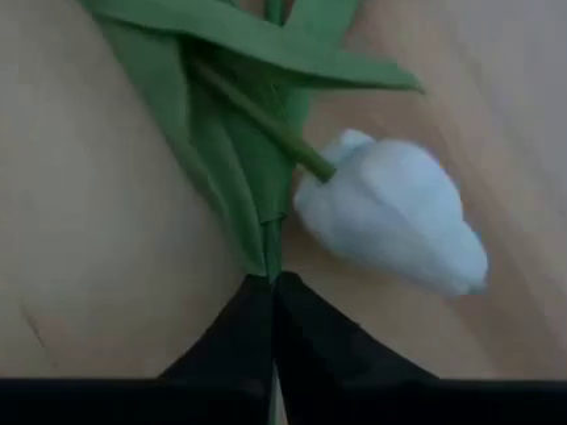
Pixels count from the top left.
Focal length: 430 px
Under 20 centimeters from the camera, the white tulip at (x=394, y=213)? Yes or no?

yes

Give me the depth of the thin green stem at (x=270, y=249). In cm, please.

In this image, the depth of the thin green stem at (x=270, y=249) is roughly 11.4 centimeters.

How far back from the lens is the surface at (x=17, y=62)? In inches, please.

From the lens, the surface at (x=17, y=62) is about 4.3 inches away.

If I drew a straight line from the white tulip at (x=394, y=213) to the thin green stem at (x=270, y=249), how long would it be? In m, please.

Measured point to point, the white tulip at (x=394, y=213) and the thin green stem at (x=270, y=249) are 0.034 meters apart.

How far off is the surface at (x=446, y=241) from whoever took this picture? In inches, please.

Along the camera's viewing axis, the surface at (x=446, y=241) is 3.9 inches out.

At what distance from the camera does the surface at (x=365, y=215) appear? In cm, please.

The estimated depth of the surface at (x=365, y=215) from the camera is 9.7 centimeters.

